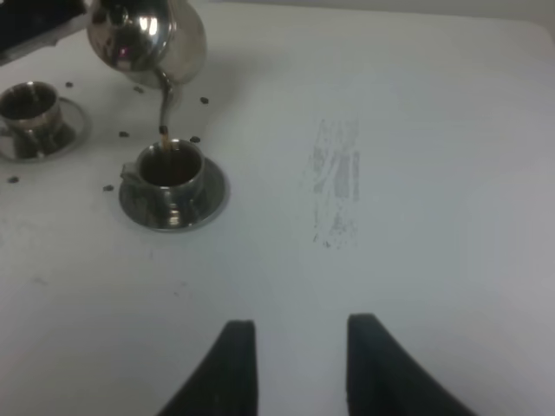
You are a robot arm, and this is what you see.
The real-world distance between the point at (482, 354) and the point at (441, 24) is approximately 452 millimeters.
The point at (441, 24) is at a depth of 679 millimeters.
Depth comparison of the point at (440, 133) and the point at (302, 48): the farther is the point at (302, 48).
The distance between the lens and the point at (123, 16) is 376 millimeters.
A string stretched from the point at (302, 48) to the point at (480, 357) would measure 411 millimeters.
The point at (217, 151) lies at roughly 524 millimeters from the camera.
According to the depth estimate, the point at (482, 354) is 389 millimeters from the camera.
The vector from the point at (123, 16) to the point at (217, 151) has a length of 174 millimeters.
